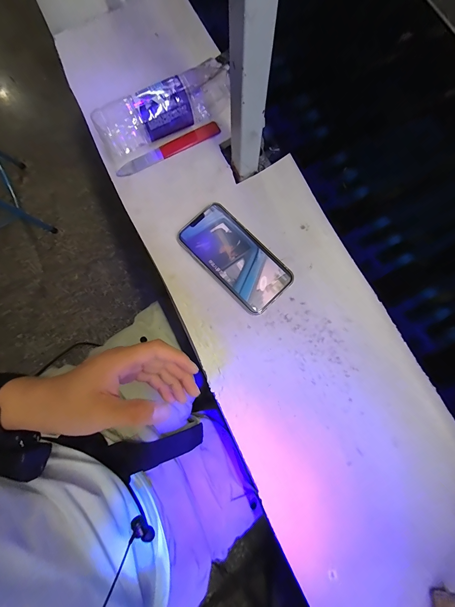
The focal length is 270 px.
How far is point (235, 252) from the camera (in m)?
0.38
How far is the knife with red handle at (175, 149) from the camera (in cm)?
42.2
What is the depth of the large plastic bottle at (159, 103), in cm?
40.5
